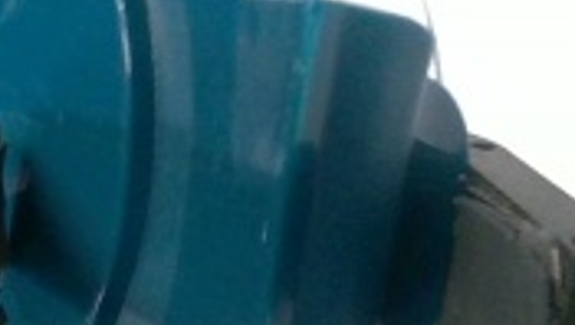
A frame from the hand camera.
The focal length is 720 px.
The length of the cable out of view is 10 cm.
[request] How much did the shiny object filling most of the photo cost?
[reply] Can't tell from the photo
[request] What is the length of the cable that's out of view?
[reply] 10 cm
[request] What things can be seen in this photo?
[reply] A glossy blue object, a dark grey part, a pale background
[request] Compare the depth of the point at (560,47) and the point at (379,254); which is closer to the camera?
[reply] the point at (379,254)
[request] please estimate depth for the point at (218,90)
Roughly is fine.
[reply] 7 centimetres
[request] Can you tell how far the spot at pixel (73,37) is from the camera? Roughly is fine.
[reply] 8 centimetres
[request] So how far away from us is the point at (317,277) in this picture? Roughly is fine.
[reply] 7 centimetres
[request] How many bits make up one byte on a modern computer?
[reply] Eight
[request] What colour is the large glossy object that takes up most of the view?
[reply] Teal blue
